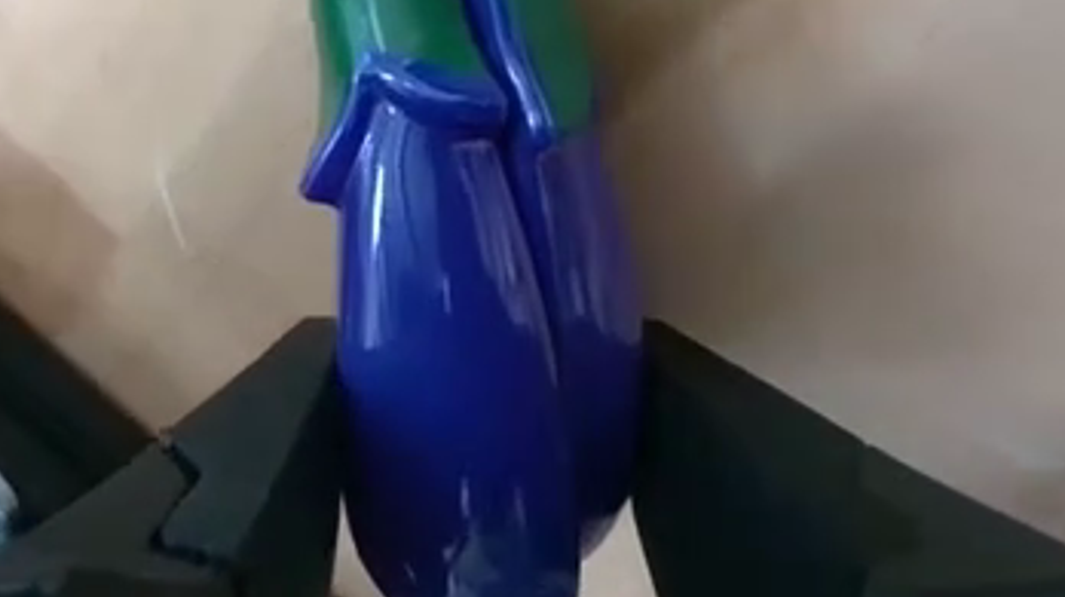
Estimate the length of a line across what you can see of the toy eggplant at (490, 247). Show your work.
Real size ≈ 2.4 cm
Endpoints: (340, 269), (619, 229)
Size in the image = √((619 - 340)² + (269 - 229)²) = 282 px
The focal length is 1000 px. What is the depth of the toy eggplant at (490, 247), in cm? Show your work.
Depth = focal length × real size / size in the image = 1000 × 2.4 / 282 = 8.5 cm
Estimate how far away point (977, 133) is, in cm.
8.5
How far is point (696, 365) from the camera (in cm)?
9.1
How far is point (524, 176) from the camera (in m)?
0.081
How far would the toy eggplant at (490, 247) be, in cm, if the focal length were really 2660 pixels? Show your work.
Depth = focal length × real size / size in the image = 2660 × 2.4 / 282 = 22.6 cm
